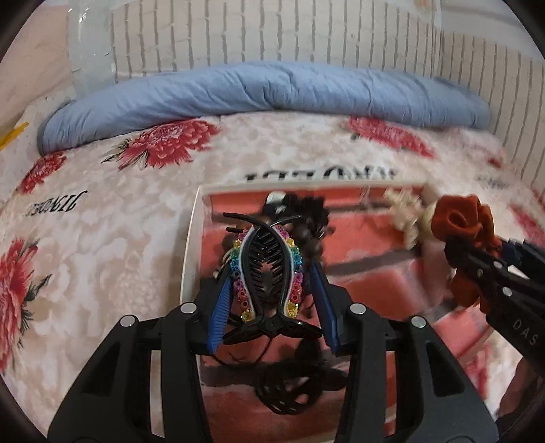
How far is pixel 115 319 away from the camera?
13.3cm

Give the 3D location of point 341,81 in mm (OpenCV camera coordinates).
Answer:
(219, -427, 537)

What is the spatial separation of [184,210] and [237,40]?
0.894 metres

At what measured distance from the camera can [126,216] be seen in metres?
0.231

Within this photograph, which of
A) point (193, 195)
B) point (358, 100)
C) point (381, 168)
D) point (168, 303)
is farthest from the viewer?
point (358, 100)

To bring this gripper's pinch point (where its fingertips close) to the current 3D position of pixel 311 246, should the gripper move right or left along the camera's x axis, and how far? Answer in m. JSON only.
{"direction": "right", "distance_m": 0.035}

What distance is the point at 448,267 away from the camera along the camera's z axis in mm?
155

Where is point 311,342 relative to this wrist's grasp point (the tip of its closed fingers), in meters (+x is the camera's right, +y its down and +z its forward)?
(0.030, 0.059, 0.005)

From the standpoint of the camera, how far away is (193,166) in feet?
1.076

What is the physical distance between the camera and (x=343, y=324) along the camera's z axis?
0.071 meters

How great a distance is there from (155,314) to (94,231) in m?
0.170

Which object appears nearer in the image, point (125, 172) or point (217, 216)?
point (217, 216)

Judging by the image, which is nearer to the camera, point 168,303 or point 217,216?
point 168,303

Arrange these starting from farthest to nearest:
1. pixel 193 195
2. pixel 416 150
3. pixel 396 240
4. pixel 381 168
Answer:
pixel 416 150 > pixel 381 168 > pixel 193 195 > pixel 396 240

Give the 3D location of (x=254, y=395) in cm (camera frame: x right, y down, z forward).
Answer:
(-1.2, 12.2, 10.5)

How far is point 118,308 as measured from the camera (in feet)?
0.461

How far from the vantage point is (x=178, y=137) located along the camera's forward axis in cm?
42.1

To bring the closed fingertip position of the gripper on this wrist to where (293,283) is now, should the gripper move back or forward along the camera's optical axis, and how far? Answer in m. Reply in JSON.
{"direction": "back", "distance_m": 0.031}

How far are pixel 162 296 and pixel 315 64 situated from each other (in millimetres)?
802

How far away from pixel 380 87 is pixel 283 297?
29.12 inches

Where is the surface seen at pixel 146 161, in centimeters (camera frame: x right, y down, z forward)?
(-24.0, -10.6, 34.2)

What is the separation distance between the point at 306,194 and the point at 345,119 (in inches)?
17.36

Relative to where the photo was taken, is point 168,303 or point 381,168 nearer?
point 168,303

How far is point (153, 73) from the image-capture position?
2.302 ft

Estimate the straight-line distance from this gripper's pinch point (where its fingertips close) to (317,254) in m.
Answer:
0.067

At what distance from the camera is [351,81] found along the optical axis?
54.3 cm

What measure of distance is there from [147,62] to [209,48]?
0.308 meters
